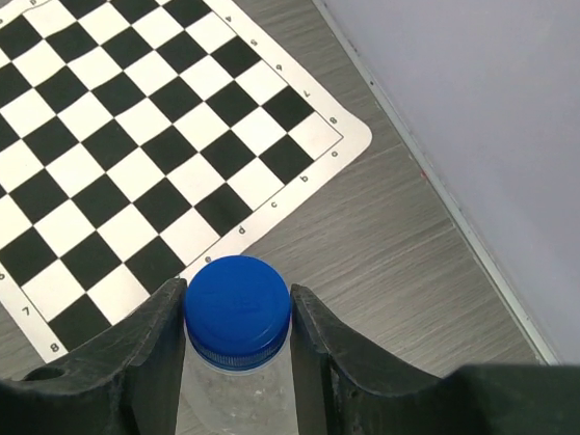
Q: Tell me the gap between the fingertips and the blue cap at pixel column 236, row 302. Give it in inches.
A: Something like 0.8 in.
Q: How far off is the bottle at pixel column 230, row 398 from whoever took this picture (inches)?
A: Estimated at 13.3 in.
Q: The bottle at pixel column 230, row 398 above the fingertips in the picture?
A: No.
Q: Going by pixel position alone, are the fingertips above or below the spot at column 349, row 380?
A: The fingertips appear above the spot at column 349, row 380 in the photo.
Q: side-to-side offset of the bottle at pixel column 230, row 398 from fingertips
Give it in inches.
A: Estimate: 0.4 in to the left.
